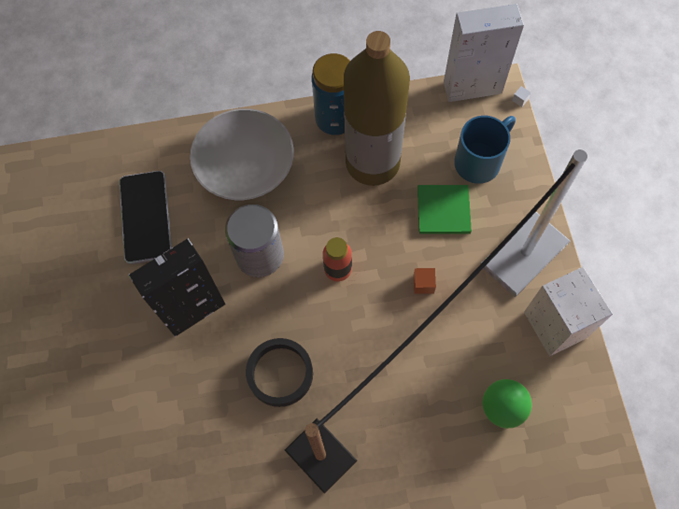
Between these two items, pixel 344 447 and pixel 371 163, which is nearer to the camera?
pixel 344 447

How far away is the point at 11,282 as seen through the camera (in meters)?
1.17

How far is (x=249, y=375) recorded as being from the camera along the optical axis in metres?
1.09

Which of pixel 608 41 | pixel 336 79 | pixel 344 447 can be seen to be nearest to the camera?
pixel 344 447

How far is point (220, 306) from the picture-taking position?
1145 millimetres

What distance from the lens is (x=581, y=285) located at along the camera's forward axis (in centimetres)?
102.3

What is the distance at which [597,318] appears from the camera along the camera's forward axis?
3.301ft

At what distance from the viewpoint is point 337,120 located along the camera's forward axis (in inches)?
47.32

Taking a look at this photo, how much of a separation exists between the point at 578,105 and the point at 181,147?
147.7 centimetres

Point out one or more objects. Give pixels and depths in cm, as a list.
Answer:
- can (255, 240): 106.8 cm
- phone (145, 217): 119.6 cm
- box (482, 51): 115.2 cm

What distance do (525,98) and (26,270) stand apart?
83.0cm

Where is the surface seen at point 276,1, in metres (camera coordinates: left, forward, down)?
(0.202, 2.478, -0.816)

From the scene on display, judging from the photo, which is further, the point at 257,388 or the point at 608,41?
the point at 608,41

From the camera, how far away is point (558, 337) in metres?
1.04

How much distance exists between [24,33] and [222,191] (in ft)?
5.29

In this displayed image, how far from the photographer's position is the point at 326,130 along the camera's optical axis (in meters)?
1.24

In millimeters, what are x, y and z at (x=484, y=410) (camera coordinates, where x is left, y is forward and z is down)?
(-199, 1054, 214)

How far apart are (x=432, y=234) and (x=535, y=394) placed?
0.28 meters
